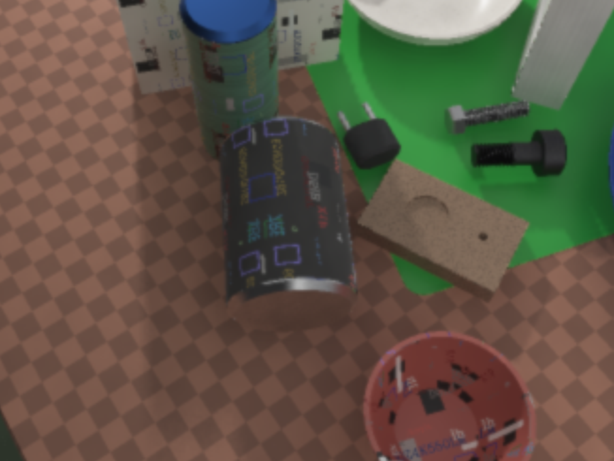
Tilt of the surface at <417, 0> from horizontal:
0°
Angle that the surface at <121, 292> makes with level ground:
0°
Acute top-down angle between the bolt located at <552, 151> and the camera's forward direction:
84°
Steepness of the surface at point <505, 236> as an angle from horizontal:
0°
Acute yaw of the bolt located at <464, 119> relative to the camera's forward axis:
75°
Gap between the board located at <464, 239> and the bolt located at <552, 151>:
0.9 inches
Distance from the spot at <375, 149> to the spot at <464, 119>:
2.6 inches
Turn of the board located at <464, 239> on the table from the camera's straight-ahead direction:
63°
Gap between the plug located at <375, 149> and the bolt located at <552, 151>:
1.8 inches
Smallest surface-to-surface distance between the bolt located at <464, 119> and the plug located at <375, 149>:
1.5 inches
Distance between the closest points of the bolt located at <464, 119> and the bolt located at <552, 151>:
0.6 inches
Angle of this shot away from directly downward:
26°
